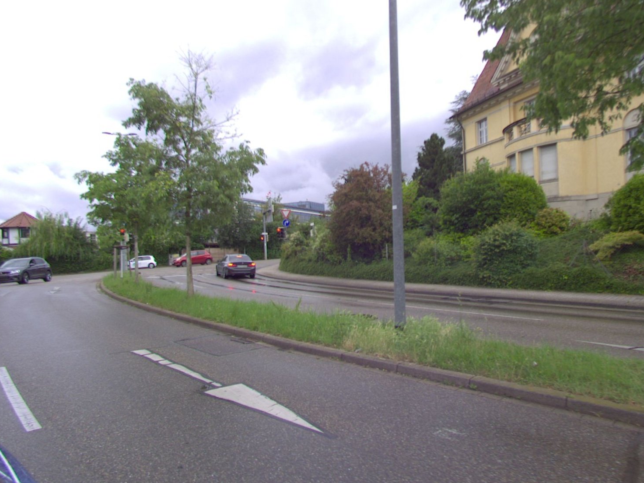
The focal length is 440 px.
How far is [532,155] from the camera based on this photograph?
22.6 meters

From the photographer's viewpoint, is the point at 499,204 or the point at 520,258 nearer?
the point at 520,258

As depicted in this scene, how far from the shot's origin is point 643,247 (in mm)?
14321

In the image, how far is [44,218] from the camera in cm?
5266

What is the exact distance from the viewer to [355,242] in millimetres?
22351

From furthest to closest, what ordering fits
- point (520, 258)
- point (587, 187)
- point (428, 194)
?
point (428, 194) → point (587, 187) → point (520, 258)

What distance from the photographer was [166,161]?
1288cm

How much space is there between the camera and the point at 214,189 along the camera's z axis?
37.2ft

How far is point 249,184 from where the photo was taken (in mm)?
12280

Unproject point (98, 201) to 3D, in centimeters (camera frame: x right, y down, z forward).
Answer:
(-915, -157, 1869)

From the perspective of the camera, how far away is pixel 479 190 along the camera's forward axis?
19006 mm

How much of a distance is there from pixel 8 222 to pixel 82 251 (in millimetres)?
12523

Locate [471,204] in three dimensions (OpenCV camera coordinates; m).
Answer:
(6.86, -1.62, 19.59)

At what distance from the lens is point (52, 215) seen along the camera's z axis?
53.5m

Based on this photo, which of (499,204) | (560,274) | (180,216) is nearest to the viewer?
(180,216)

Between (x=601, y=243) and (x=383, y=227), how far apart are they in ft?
34.2

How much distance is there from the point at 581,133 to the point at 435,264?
12.9m

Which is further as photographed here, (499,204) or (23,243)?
(23,243)

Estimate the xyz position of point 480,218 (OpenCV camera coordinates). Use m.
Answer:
(7.26, -1.01, 19.53)

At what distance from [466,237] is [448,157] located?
30.8 ft

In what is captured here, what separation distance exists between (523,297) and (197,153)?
10.2 metres

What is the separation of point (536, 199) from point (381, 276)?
7589 millimetres
